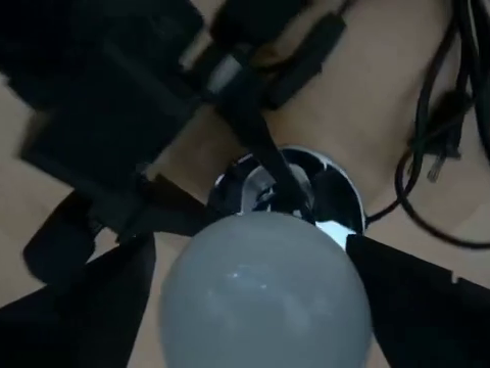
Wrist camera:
Q1. distance from fingertips to the bulb at (263, 301) in mm? A rough figure will do.
A1. 28

